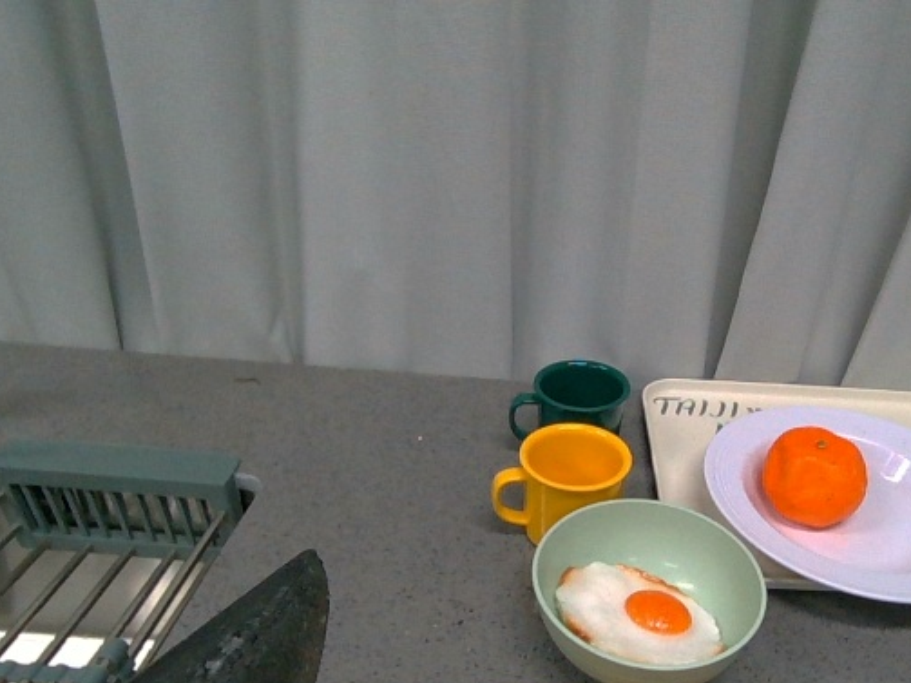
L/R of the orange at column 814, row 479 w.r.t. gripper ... Right
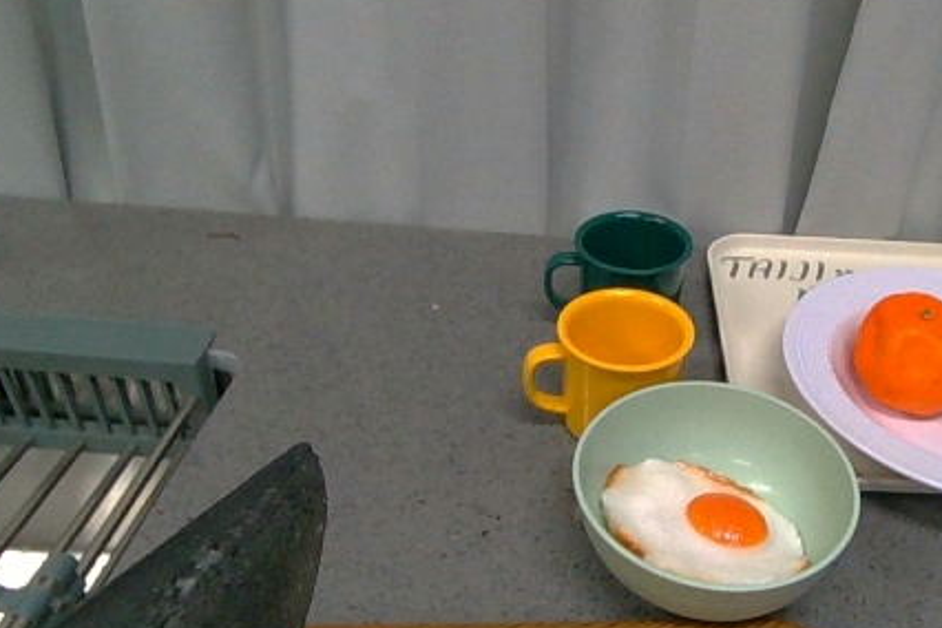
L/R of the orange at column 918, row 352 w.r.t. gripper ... Right
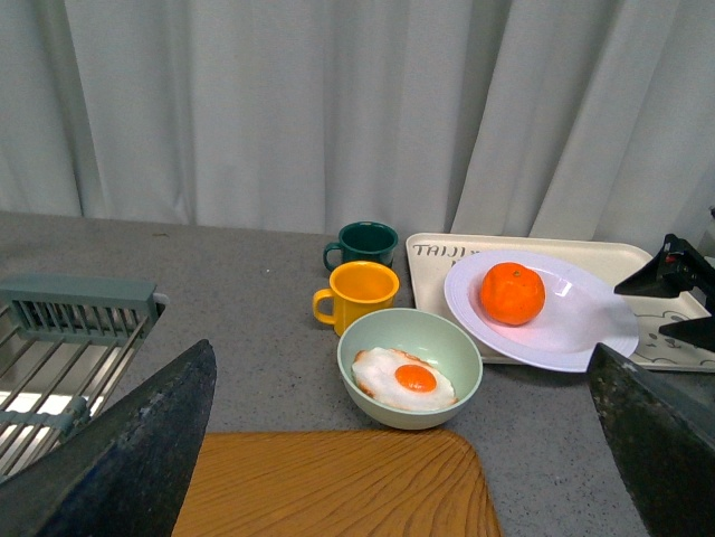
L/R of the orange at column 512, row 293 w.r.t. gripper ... Right
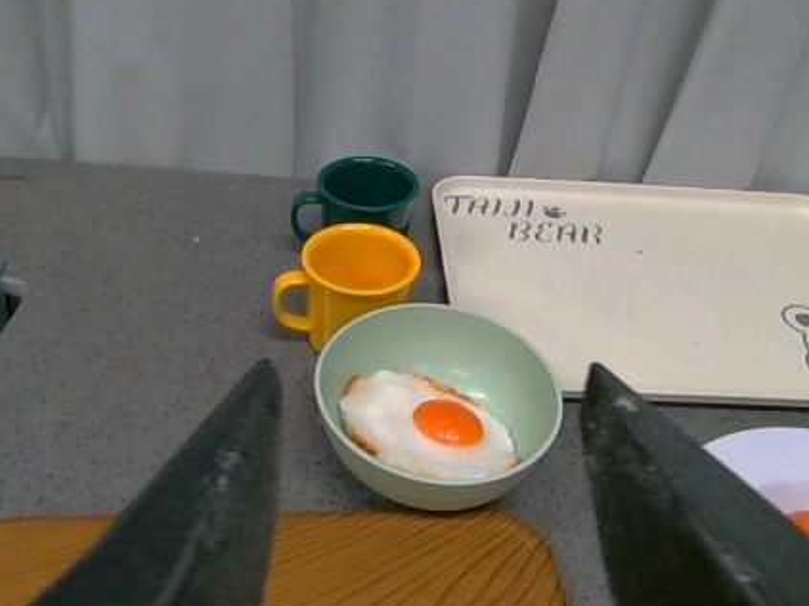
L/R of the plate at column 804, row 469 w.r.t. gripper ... Right
